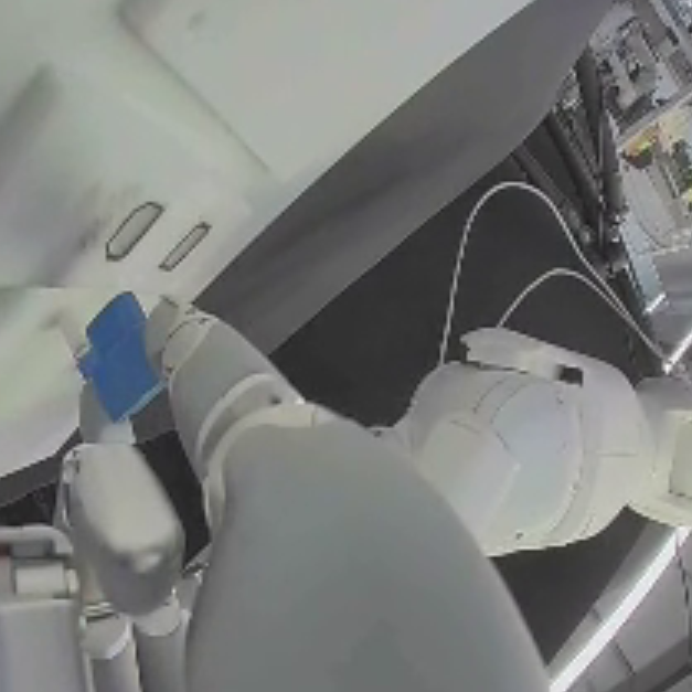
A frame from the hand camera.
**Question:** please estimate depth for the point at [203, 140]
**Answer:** 137 mm

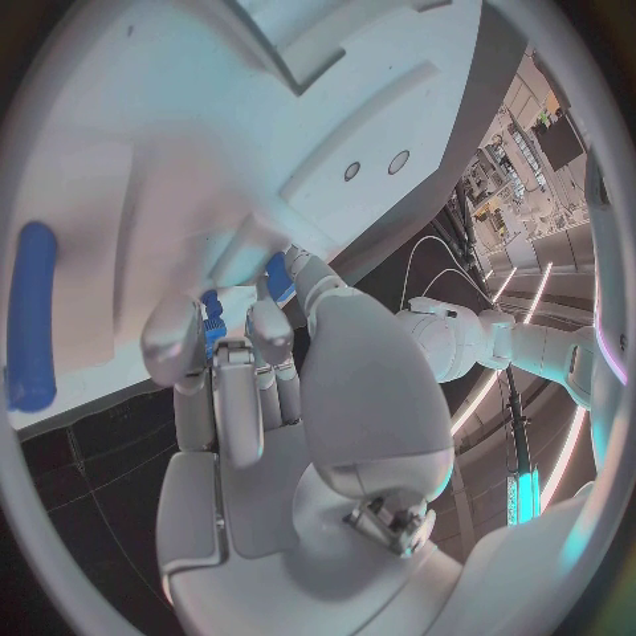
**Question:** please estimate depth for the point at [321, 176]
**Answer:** 91 mm

